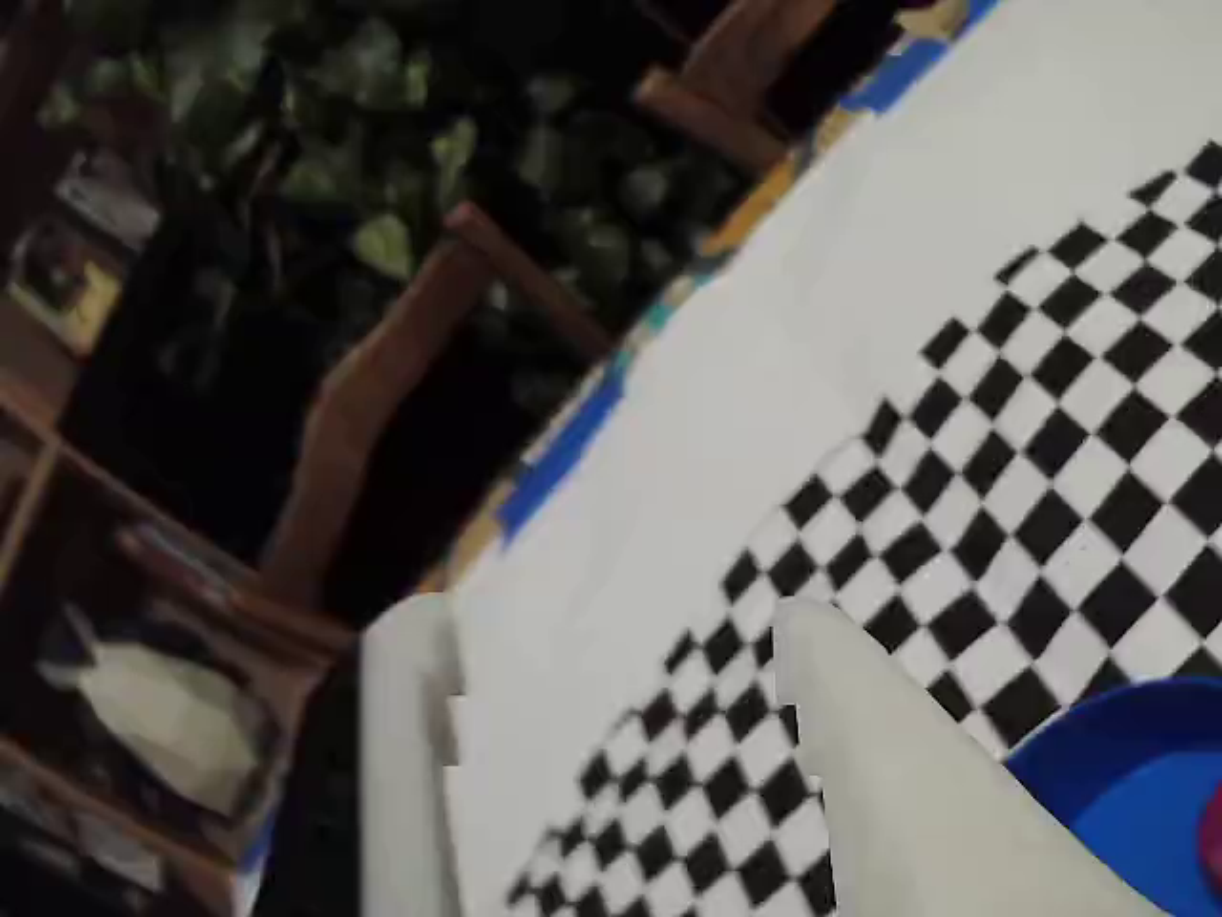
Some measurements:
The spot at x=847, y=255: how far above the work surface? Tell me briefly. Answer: Its height is 0.0 centimetres.
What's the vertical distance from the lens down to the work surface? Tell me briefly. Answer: The camera is at 22.7 centimetres.
